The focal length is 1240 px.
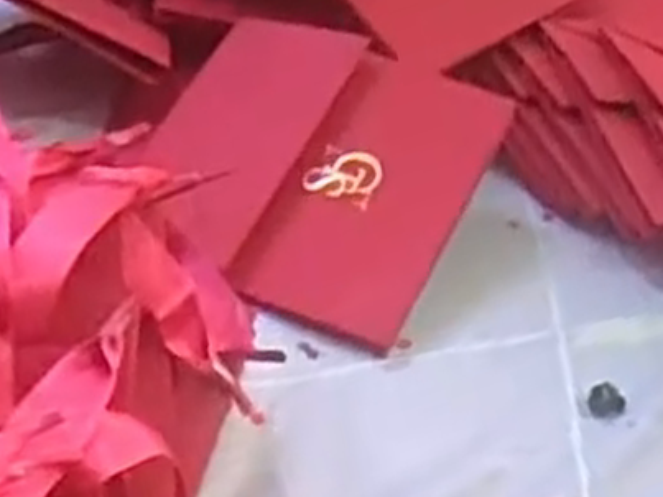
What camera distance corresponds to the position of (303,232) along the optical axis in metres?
0.509

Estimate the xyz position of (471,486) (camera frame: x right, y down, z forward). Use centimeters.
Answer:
(4.9, 8.3, 43.4)

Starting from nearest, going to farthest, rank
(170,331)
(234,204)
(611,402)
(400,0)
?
(170,331), (611,402), (234,204), (400,0)

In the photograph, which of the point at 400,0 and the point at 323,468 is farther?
the point at 400,0

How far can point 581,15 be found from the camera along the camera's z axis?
2.011 ft

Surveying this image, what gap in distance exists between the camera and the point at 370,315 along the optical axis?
0.490 m

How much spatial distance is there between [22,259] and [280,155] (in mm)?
206

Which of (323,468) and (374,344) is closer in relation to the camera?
(323,468)

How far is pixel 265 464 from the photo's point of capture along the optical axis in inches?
16.95

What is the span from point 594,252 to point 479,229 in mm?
52

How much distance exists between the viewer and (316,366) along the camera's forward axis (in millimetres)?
478

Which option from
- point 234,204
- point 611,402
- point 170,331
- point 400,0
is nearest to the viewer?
point 170,331

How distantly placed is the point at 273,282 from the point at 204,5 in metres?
0.184

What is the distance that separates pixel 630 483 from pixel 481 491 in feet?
0.181

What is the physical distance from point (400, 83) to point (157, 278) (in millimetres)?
189

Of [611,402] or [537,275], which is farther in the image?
[537,275]

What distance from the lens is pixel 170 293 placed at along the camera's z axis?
1.351 ft

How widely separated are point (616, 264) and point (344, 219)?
4.74 inches

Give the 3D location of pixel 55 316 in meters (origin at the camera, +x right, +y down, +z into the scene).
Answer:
(-0.074, 0.018, 0.336)

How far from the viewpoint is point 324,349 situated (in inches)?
19.04

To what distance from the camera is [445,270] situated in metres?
0.528

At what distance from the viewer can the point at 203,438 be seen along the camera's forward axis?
16.20 inches

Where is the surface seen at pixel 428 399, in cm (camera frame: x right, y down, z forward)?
(3.7, 5.7, 47.0)
